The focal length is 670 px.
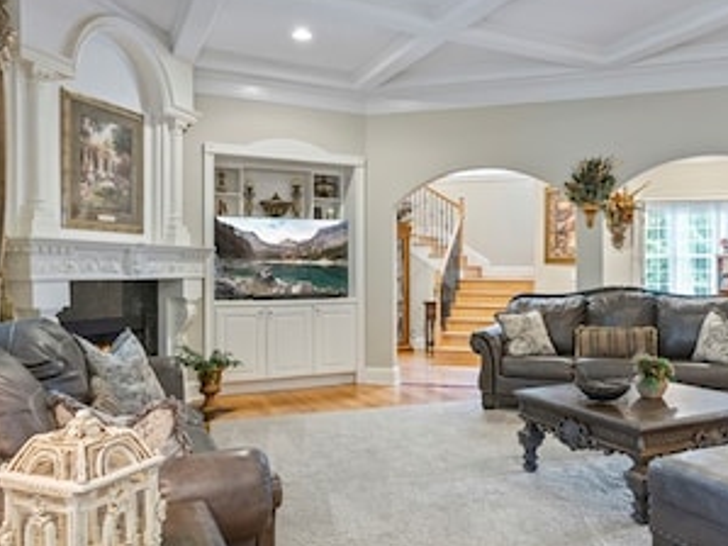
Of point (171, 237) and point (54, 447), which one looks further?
point (171, 237)

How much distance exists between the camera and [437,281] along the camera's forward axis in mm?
10497

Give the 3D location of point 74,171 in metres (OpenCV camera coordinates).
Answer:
(-1.93, -0.69, 4.74)

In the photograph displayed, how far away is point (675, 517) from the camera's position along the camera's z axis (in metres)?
2.52

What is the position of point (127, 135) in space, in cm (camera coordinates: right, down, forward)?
(-179, -107, 537)

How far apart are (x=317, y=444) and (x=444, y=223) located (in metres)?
7.34

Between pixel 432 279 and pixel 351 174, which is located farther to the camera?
pixel 432 279

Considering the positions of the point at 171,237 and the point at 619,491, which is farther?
the point at 171,237

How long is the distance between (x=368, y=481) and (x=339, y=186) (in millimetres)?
3988

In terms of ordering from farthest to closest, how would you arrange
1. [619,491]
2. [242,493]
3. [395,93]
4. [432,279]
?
[432,279]
[395,93]
[619,491]
[242,493]

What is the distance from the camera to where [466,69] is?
6378 millimetres

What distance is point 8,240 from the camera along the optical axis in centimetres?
411

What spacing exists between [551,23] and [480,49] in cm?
86

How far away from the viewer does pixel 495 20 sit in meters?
5.01

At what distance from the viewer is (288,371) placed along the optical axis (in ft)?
22.1

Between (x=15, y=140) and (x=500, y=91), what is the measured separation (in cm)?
434

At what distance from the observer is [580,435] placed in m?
3.50

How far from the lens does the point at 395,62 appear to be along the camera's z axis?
19.4 feet

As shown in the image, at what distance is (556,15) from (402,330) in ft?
19.7

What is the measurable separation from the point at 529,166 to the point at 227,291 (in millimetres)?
3209

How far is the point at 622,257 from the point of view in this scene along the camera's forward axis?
7.28 metres

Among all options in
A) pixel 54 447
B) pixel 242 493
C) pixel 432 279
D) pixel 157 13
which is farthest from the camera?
pixel 432 279

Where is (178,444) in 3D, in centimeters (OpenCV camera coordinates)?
(-55, 52, 211)
